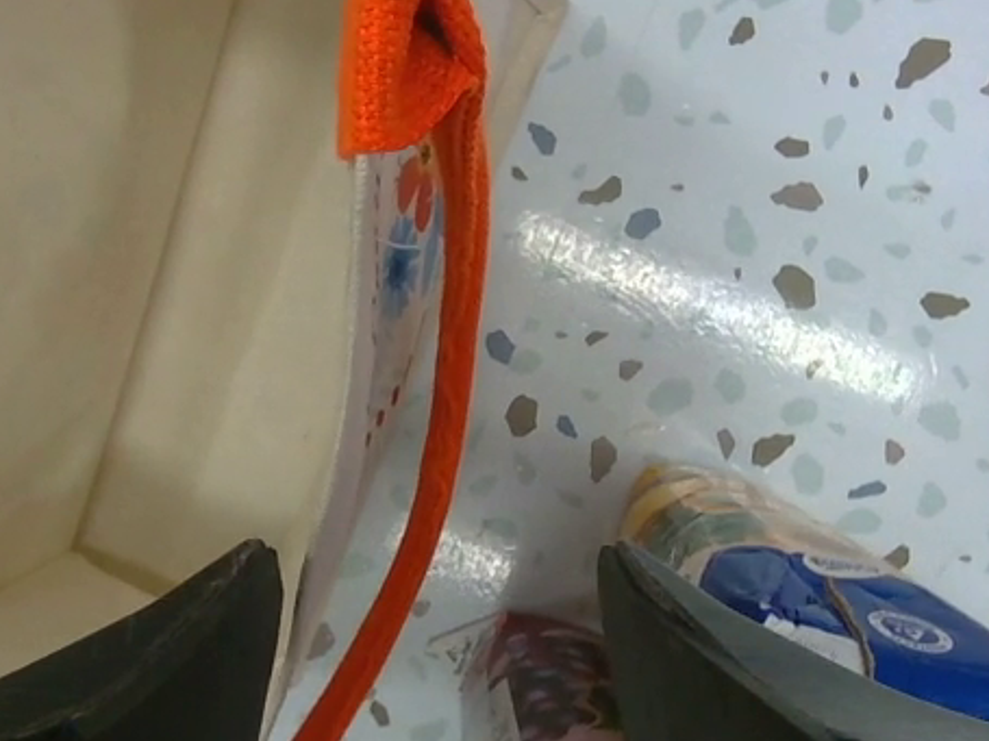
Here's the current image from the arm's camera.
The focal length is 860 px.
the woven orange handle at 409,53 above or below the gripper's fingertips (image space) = above
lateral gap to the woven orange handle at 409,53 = left 4 mm
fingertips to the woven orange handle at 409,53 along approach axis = 49 mm
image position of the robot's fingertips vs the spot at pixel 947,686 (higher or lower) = higher
